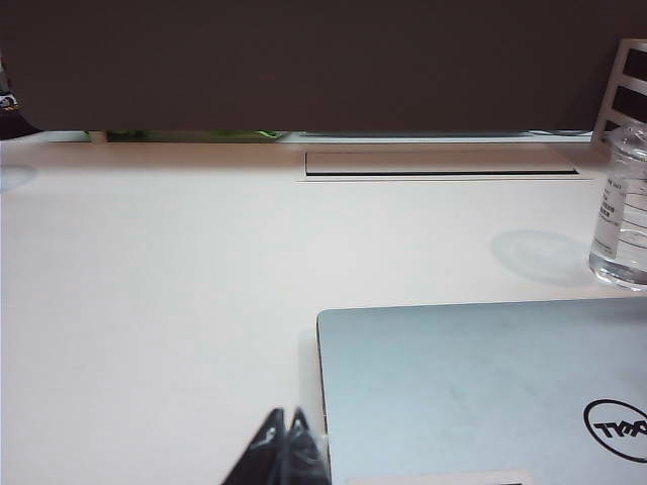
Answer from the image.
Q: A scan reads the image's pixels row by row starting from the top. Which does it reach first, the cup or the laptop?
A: the cup
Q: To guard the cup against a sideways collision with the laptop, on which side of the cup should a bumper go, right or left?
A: left
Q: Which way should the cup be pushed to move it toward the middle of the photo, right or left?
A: left
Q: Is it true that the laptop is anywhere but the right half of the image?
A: no
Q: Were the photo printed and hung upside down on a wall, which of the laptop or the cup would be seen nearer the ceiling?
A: the laptop
